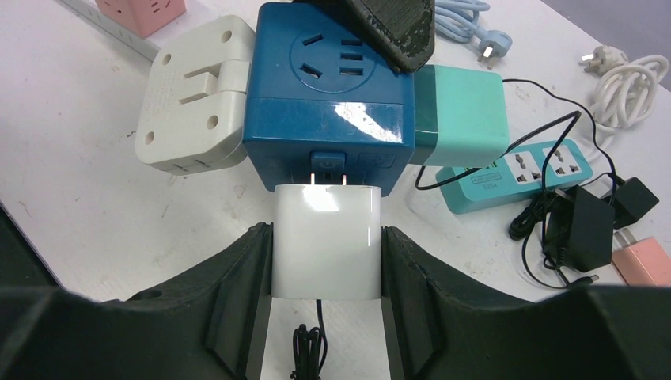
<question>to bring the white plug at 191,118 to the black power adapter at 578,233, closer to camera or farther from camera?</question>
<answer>farther</answer>
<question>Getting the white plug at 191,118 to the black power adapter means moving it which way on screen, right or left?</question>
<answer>right</answer>
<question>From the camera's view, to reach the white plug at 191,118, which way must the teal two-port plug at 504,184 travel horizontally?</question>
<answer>left</answer>
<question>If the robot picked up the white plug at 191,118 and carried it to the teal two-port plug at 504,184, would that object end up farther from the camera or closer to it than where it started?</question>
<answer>farther</answer>
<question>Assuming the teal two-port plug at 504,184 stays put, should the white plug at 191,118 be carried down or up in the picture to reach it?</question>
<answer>down</answer>
